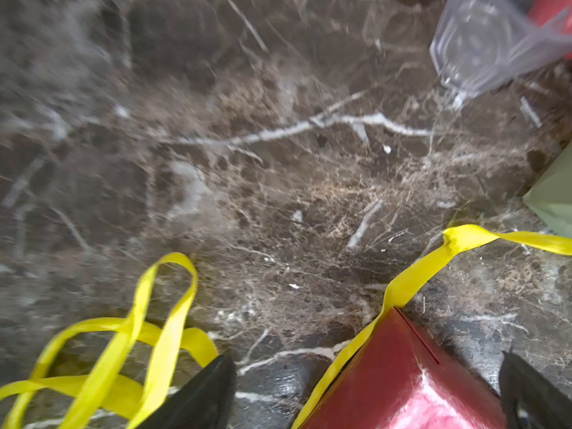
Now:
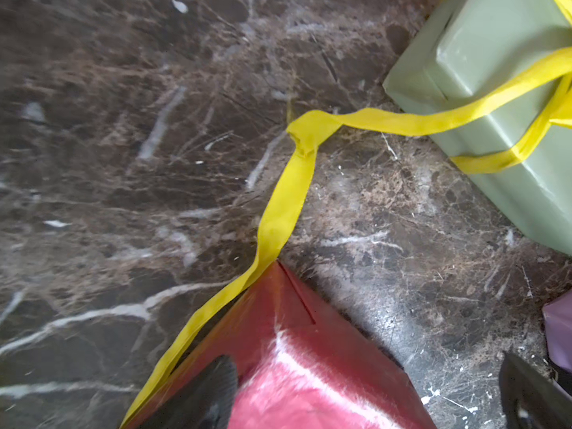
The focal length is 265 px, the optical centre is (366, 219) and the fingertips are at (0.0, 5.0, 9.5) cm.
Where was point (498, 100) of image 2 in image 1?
out of view
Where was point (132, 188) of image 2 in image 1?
[340, 266]
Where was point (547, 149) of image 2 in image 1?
out of view
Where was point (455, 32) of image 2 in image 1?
out of view
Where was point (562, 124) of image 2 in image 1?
out of view
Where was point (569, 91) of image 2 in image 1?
out of view
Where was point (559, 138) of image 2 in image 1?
out of view
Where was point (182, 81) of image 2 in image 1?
[381, 196]
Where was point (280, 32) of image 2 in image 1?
[448, 161]
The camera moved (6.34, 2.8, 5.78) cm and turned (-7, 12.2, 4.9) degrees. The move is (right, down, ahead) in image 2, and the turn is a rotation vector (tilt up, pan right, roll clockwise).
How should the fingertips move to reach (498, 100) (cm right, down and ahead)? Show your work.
In image 1: out of view, so can't triangulate
Depth ≈ 11.8 cm
Right of the camera ≈ 5.9 cm
Down from the camera ≈ -5.0 cm
Offset = (right, down, depth) - fingertips = (5.9, -5.0, 11.8) - (0.0, 5.0, 9.5) = (5.9, -10.0, 2.3) cm
Would the fingertips close on that exact spot? no
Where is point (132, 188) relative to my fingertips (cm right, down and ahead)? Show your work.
In image 1: (340, 266)
Lens distortion: small
Corrected for the turn = (340, 266) rotated by (7, -12.2, -4.9) degrees = (285, 239)
Parallax in x = 285 - 132 = 153 px
Pixels from centre = 285 - 366 = -81 px
Depth = (focal length · move right - pixels from centre · move ahead) / parallax = (265 · 6.34 - (-81) · 5.78) / 153 = (1680.1 - (-468.18)) / 153 = 2148.28 / 153 = 14.0 cm
Right of the camera = (x - centre x) · depth / focal length = (132 - 366) · 14.0 / 265 = -12.4 cm
Down from the camera = (y - centre y) · depth / focal length = (188 - 219) · 14.0 / 265 = -1.6 cm
Offset = (right, down, depth) - fingertips = (-12.4, -1.6, 14.0) - (0.0, 5.0, 9.5) = (-12.4, -6.6, 4.5) cm
Would the fingertips close on that exact spot? no
